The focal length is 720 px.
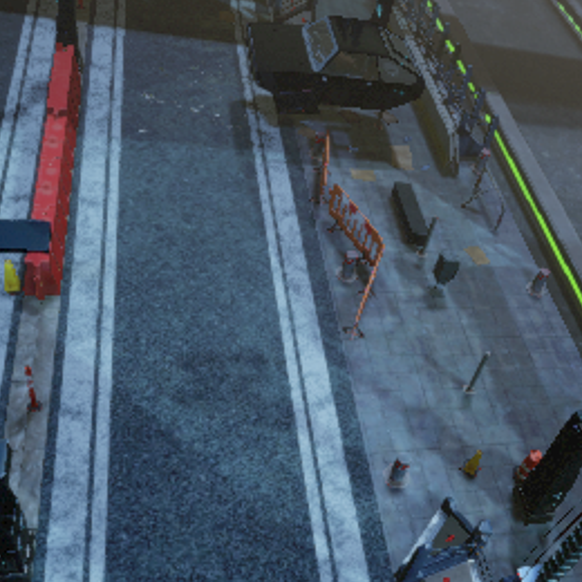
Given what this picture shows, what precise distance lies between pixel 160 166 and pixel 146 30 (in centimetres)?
583

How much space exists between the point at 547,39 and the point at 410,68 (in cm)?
1347

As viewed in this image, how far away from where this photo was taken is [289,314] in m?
13.7

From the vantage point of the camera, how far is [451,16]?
25.5 meters

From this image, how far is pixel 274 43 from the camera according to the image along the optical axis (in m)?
17.1

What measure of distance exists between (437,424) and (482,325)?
284 cm

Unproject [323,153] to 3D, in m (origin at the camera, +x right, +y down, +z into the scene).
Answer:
(0.89, -3.17, 17.01)

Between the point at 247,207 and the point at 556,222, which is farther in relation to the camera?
the point at 556,222

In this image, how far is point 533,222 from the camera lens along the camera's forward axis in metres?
18.5

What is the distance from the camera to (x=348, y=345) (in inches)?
524

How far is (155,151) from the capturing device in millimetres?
16613

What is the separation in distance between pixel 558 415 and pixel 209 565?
6806 mm

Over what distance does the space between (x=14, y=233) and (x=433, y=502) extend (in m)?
7.70

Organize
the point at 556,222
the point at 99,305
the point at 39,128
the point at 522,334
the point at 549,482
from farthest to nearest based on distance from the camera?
the point at 556,222, the point at 39,128, the point at 522,334, the point at 99,305, the point at 549,482

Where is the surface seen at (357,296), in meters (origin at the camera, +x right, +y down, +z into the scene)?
(1.40, 0.13, 14.27)

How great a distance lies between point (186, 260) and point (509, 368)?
21.4 feet

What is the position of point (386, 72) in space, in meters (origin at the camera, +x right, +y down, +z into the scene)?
(2.35, -5.08, 16.93)

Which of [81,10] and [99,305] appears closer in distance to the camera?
[99,305]

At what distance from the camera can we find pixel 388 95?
16840mm

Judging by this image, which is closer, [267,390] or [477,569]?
[477,569]

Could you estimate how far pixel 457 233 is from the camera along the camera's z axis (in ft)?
53.1

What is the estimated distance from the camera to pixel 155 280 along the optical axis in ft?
45.4

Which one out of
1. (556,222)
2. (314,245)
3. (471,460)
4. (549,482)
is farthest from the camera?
(556,222)
